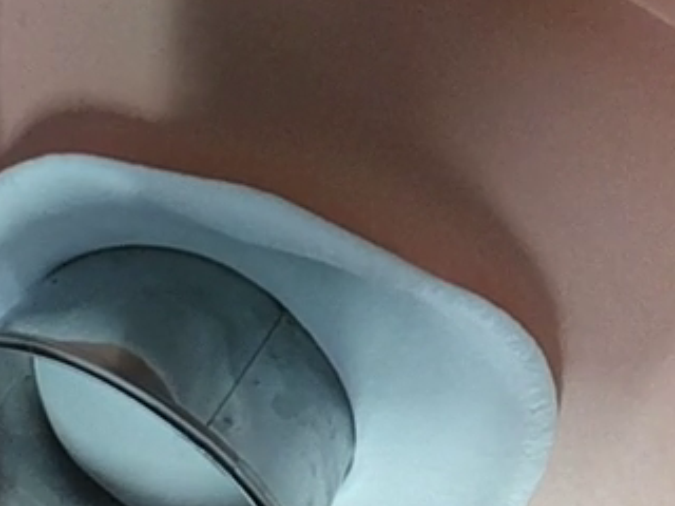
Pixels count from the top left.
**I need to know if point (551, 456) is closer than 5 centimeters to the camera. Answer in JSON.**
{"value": false}

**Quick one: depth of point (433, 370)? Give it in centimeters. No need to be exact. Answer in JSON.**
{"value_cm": 10}

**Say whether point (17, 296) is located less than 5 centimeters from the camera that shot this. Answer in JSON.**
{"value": false}

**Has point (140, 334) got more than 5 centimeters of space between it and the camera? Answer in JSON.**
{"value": true}

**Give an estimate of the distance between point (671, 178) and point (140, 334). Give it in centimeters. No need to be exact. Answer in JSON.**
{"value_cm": 7}

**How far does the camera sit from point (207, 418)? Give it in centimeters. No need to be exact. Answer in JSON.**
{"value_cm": 9}

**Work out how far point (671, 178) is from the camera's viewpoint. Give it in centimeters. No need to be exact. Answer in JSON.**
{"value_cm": 9}

